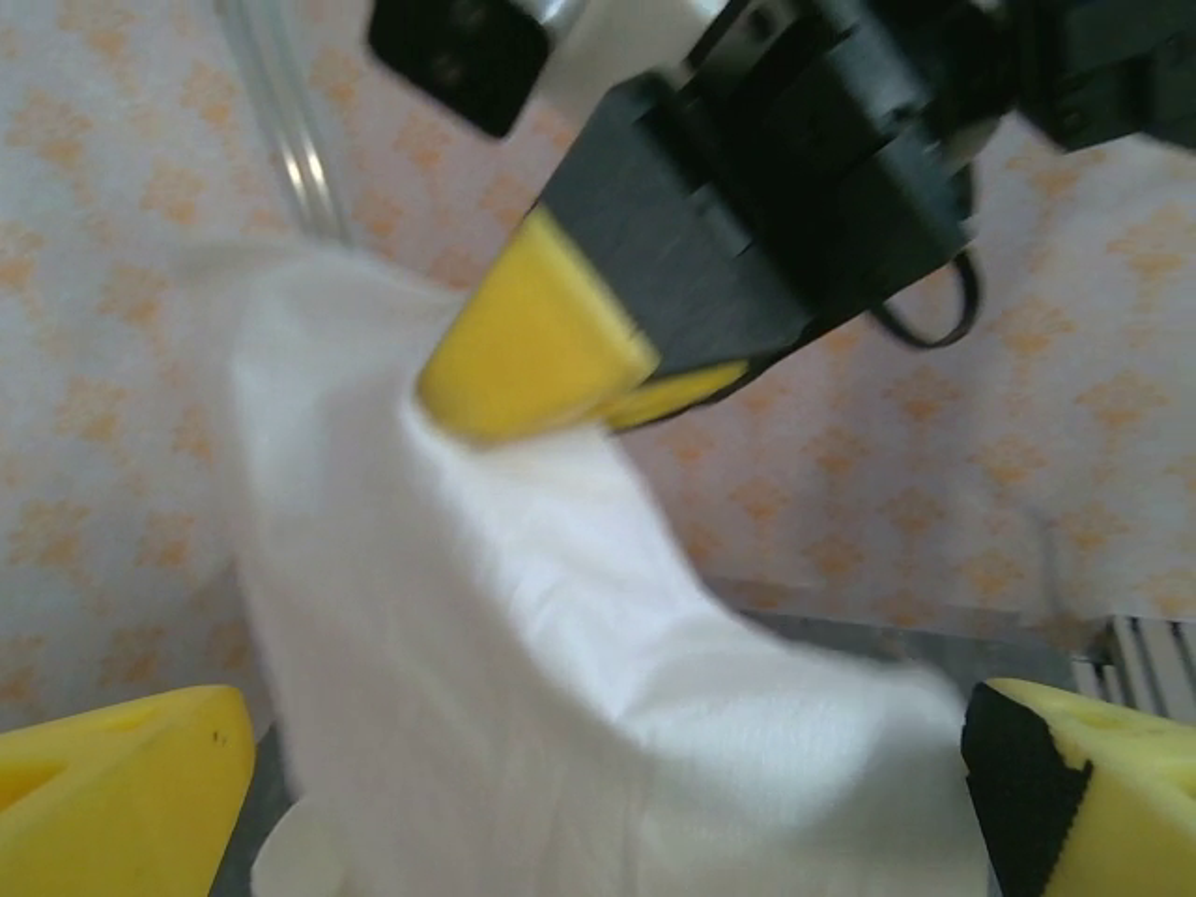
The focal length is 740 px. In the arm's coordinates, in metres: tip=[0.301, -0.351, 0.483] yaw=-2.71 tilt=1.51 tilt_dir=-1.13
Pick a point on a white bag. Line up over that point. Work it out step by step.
White bag: pixel (561, 675)
Where the gripper would land: (603, 747)
Error right in the image ≈ -0.005 m
Error up in the image ≈ 0.008 m
Image right, in the arm's axes = (cos(yaw), sin(yaw)) = (cos(-2.71), sin(-2.71)) = (-0.908, -0.418)
Image up, in the arm's axes = (-sin(yaw), cos(yaw)) = (0.418, -0.908)
Move = error right × image right + error up × image up = -0.005 × (-0.908, -0.418) + 0.008 × (0.418, -0.908) = (0.008, -0.005) m
Goal = tip + move = (0.301, -0.351) + (0.008, -0.005) = (0.309, -0.356) m
Distance to move = √(0.008² + (-0.005)²) = 0.009 m
Lined up to begin with (within 0.02 m)? 0.009 < 0.02, so yes
